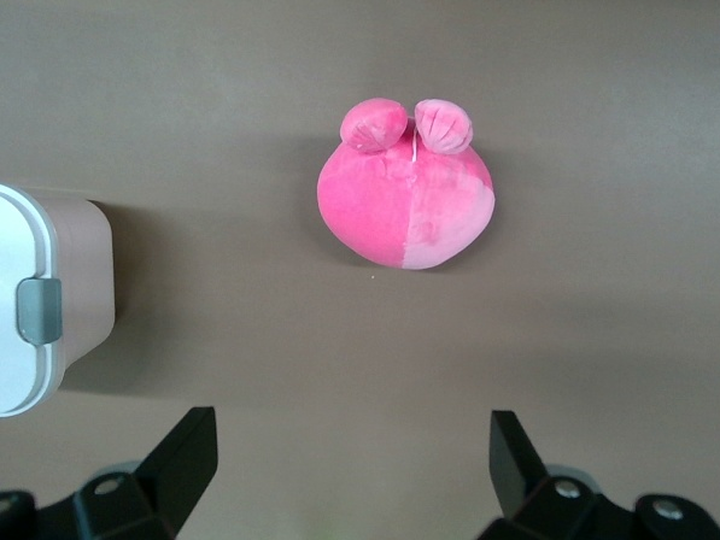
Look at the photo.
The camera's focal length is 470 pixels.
Query: Is the toy located on the left relative to the gripper in this image? Format: JSON
Result: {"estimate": false}
Query: How far is the toy displaced vertically from the end effector's aim, in the end effector frame, in inches? Format: JSON Positive means down.
Result: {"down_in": -3.2}
